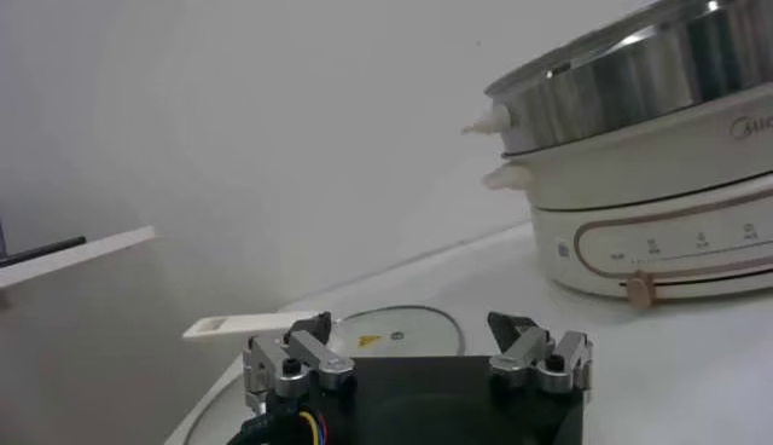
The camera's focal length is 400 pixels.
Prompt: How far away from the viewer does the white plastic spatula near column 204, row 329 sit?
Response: That's 0.409 m.

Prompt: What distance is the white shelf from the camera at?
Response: Maybe 0.393 m.

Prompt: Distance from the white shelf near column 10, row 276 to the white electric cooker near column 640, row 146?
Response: ~0.578 m

